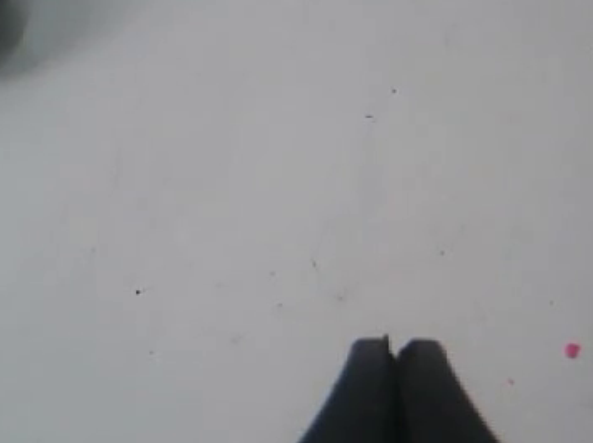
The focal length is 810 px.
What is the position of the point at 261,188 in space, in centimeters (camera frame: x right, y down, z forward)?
(-1.3, -1.3, 31.2)

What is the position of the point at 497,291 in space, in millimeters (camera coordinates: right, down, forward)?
(62, 22, 250)

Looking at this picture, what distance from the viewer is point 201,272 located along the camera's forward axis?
29.5cm

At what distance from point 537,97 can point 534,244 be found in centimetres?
6.8

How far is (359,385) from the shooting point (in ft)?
0.33

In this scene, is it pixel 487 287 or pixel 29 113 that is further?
pixel 29 113

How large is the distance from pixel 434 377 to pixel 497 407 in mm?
135

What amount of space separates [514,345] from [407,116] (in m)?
0.11

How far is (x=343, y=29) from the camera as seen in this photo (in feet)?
1.18

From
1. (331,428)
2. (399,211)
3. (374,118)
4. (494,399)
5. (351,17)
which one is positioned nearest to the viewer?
(331,428)

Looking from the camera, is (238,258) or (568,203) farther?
(238,258)

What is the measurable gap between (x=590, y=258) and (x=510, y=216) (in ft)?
0.10

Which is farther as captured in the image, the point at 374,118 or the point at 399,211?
the point at 374,118

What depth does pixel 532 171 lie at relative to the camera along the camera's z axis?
275 mm

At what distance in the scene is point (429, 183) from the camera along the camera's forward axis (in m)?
0.29

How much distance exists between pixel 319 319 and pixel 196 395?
0.04 meters

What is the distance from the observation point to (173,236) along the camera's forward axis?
0.31m

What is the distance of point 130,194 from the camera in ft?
1.10

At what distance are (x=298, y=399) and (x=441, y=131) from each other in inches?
4.45

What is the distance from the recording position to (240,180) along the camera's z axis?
31.9 centimetres

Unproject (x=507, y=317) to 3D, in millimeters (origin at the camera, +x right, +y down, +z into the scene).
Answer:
(64, 29, 243)

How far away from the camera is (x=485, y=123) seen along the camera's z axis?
29.6cm

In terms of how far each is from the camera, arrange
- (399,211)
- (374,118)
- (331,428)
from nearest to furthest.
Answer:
(331,428), (399,211), (374,118)
